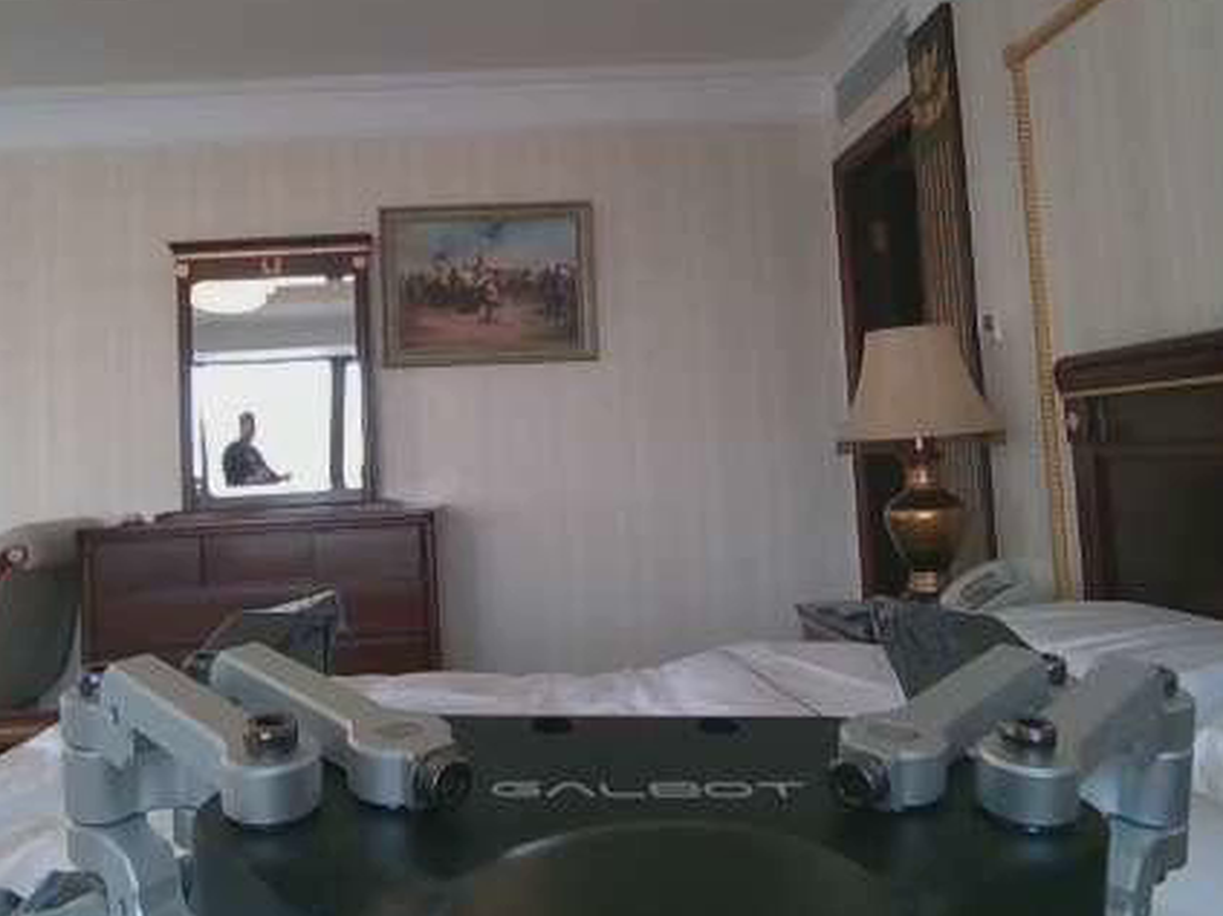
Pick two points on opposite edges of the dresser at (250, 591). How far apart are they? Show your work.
Real size ≈ 113.0 cm
Edge pixels: (83, 596), (436, 586)
Size in the image = sqrt((436 - 83)^2 + (596 - 586)^2) = 353 px
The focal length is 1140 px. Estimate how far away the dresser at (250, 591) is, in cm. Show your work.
Distance = focal length * real size / size in the image = 1140 * 113.0 / 353 = 364.9 cm
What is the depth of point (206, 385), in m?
4.127
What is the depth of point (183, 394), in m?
4.102
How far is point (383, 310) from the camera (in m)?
4.214
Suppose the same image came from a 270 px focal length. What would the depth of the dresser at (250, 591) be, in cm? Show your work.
Distance = focal length * real size / size in the image = 270 * 113.0 / 353 = 86.4 cm
